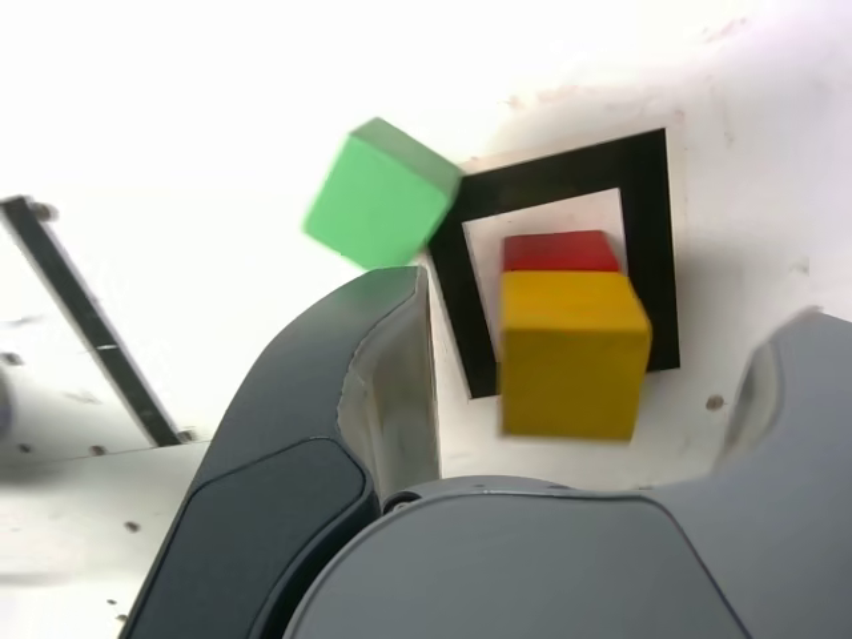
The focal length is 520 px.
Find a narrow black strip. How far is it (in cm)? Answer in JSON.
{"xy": [45, 256], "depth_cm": 24.8}
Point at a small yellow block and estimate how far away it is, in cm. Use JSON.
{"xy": [575, 325], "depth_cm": 14.5}
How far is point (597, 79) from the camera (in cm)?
18.3
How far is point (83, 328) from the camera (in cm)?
26.7
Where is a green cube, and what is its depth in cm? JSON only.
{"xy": [386, 196], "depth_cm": 17.2}
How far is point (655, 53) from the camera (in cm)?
17.7
